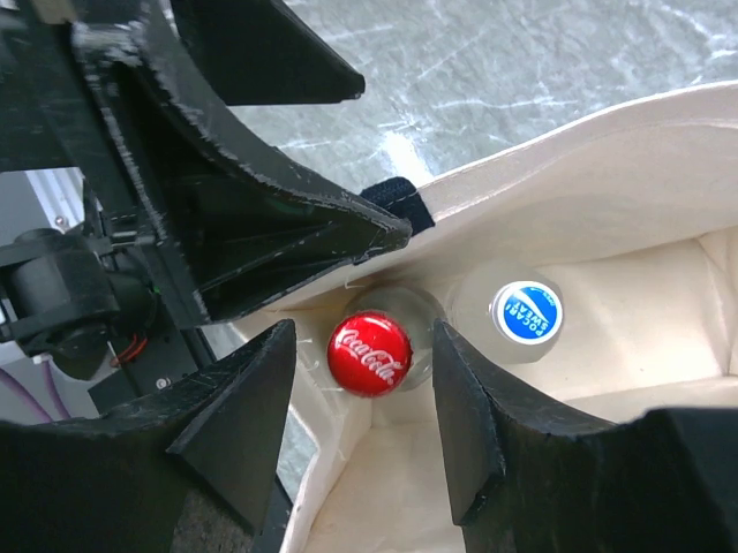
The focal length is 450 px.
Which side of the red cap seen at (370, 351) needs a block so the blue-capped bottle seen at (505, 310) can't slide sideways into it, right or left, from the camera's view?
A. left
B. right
B. right
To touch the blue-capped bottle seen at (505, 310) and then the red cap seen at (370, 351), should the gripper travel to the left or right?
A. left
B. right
A. left
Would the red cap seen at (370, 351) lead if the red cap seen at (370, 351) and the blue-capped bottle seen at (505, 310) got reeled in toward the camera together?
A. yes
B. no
A. yes
